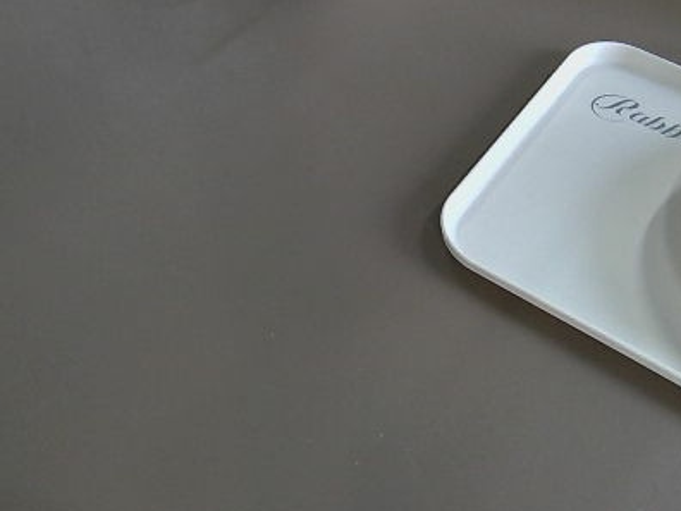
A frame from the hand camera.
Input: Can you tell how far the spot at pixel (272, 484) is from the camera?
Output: 36.8cm.
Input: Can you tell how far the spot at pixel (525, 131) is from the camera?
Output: 49.4cm.
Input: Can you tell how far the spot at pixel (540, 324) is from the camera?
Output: 41.8cm.
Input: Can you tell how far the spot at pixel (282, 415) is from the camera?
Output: 38.8cm.
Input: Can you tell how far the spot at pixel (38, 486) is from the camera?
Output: 36.7cm.
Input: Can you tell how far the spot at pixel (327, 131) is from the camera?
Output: 49.9cm.
